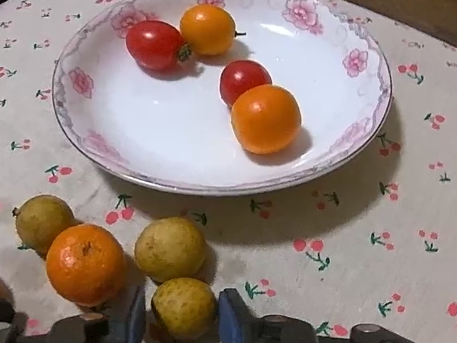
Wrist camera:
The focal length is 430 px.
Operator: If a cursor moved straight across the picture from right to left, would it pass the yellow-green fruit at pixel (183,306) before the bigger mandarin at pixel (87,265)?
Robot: Yes.
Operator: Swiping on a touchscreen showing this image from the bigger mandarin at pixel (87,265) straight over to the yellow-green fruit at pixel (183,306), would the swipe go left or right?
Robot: Right.
